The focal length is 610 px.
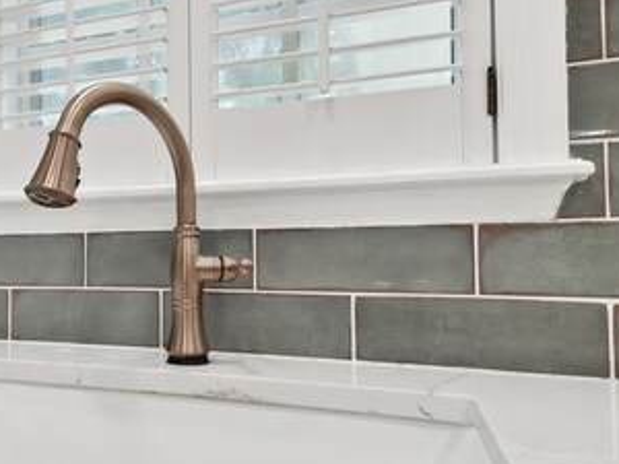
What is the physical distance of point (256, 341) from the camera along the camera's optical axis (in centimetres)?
98

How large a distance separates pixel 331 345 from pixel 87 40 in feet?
2.23

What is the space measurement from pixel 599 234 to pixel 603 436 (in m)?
0.38

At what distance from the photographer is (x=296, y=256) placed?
0.98m

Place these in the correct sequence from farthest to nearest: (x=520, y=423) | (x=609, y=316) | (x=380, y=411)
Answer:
(x=609, y=316) → (x=380, y=411) → (x=520, y=423)

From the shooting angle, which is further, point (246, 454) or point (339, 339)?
point (339, 339)

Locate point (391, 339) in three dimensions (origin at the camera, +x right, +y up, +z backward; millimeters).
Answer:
(114, -163, -939)

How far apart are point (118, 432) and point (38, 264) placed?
408 millimetres

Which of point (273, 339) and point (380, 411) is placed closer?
point (380, 411)

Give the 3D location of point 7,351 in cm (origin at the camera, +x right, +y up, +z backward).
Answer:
(-51, -20, -94)

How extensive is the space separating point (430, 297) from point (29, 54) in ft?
2.74

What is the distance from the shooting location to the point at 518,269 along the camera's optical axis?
3.02 feet

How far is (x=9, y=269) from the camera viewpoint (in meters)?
1.06

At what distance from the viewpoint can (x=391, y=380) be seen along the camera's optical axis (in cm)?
81

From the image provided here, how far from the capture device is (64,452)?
0.80 m

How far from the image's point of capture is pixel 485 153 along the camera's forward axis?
945mm

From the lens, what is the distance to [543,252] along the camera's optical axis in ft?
3.01

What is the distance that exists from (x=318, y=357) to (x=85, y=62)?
2.15 feet

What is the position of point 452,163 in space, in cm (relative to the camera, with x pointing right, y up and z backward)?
(20, 9, -95)

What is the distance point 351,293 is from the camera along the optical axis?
954mm

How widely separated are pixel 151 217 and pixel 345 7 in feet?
1.45

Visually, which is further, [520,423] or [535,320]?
[535,320]

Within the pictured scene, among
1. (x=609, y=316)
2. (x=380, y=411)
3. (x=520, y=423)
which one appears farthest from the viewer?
(x=609, y=316)
